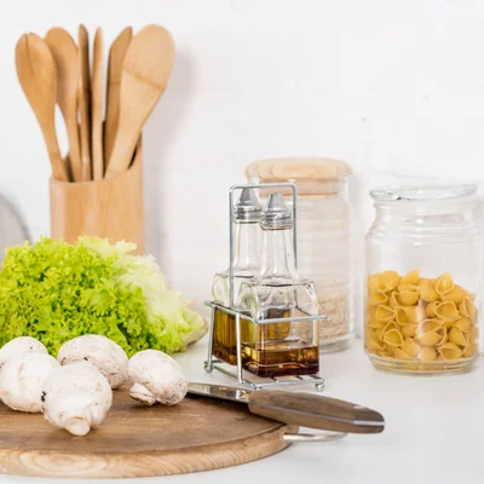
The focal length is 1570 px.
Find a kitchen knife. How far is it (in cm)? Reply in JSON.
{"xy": [299, 409], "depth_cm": 123.9}
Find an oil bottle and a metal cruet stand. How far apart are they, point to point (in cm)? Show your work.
Oil bottle: at (278, 303), depth ≈ 142.4 cm
Metal cruet stand: at (255, 321), depth ≈ 139.9 cm
Gap across the image ≈ 2.7 cm
Depth gap = 142.4 - 139.9 = 2.5 cm
Distance = √(gap across the image² + depth gap²) = √(2.7² + 2.5²) = 3.7 cm
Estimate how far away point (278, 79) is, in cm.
172.0
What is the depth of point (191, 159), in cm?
183.0
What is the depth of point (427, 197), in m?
1.462
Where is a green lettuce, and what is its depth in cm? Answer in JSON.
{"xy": [85, 298], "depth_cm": 150.4}
